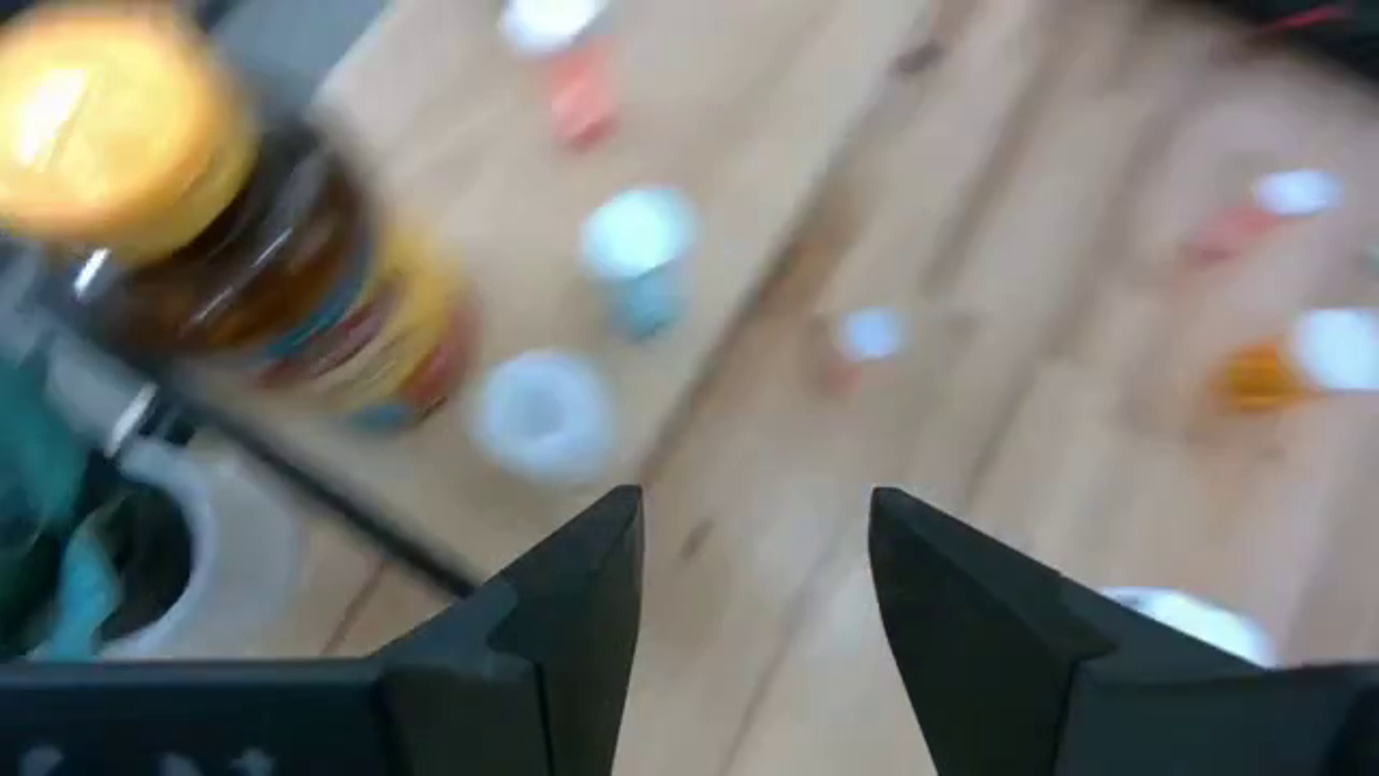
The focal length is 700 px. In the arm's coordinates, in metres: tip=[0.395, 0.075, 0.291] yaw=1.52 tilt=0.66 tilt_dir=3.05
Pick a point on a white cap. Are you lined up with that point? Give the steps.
White cap: pixel (1332, 341)
Where the gripper would land if it went straight down: (698, 591)
Error right in the picture: about 0.314 m
Error up in the picture: about 0.116 m
Picture right, in the arm's axes = (cos(yaw), sin(yaw)) = (cos(1.52), sin(1.52)) = (0.051, 0.999)
Picture up, in the arm's axes = (-sin(yaw), cos(yaw)) = (-0.999, 0.051)
Move = error right * picture right + error up * picture up = 0.314 * (0.051, 0.999) + 0.116 * (-0.999, 0.051) = (-0.100, 0.320) m
New position = tip + move = (0.395, 0.075) + (-0.100, 0.320) = (0.295, 0.395) m
Distance to move = sqrt((-0.100)^2 + 0.320^2) = 0.335 m
Lined up (within 0.02 m)? 0.335 >= 0.02, so no
